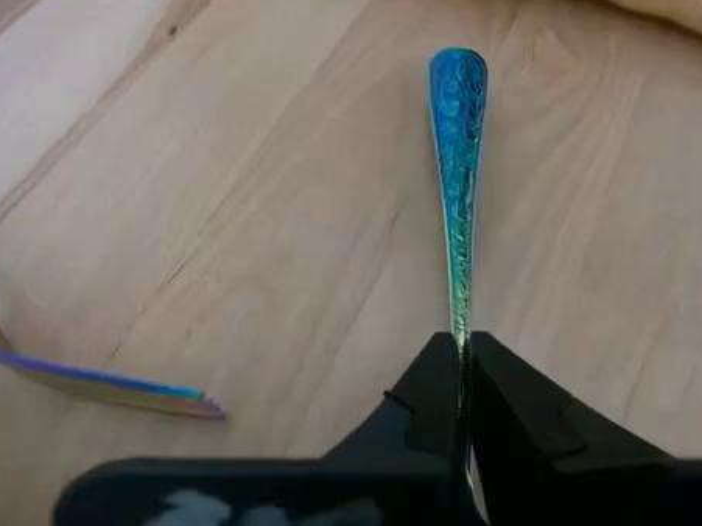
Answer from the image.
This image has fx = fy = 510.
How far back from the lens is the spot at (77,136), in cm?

15.0 centimetres.

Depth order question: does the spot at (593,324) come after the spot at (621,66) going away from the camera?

No.

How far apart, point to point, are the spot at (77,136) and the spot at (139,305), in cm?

5.7 centimetres.

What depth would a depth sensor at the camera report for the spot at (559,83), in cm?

15.2 centimetres.

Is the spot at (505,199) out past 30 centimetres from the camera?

No.

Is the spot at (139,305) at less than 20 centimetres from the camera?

Yes.

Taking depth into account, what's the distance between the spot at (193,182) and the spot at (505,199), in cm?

8.4 centimetres.

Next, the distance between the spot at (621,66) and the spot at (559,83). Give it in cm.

2.4 centimetres.

